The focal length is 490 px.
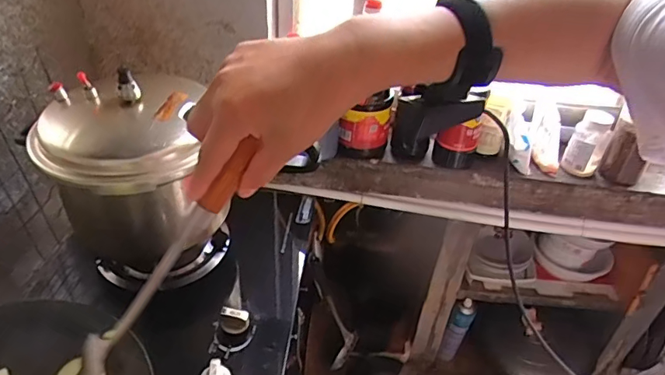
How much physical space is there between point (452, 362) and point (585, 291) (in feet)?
1.443

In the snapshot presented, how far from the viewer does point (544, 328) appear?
4.554ft

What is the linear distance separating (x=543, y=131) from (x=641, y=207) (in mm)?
240

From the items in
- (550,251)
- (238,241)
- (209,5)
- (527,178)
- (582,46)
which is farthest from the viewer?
(550,251)

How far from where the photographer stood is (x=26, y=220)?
2.648ft

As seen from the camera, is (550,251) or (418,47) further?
(550,251)

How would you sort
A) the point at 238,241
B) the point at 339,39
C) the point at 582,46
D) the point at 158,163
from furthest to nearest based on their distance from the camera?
the point at 238,241, the point at 158,163, the point at 582,46, the point at 339,39

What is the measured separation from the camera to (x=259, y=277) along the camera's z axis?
1184 mm

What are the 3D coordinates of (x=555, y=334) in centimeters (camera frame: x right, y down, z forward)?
(63.2, 41.6, 138.9)

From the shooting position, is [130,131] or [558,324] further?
[558,324]

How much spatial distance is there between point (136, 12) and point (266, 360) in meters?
0.653

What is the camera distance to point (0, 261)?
0.750 meters

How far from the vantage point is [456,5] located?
349 mm

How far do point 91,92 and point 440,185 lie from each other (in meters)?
0.639

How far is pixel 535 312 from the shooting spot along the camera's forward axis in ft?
4.453

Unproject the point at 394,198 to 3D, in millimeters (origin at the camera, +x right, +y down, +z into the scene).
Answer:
(129, 22, 1018)

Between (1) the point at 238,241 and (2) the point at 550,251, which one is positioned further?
(2) the point at 550,251

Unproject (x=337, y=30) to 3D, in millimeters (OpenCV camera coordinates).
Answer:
(3, -104, 324)

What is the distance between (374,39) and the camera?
325mm

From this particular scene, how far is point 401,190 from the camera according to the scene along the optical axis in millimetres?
1000

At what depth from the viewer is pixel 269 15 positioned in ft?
2.897

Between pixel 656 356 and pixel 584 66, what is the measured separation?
1327 millimetres

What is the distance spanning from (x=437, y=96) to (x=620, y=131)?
679 mm
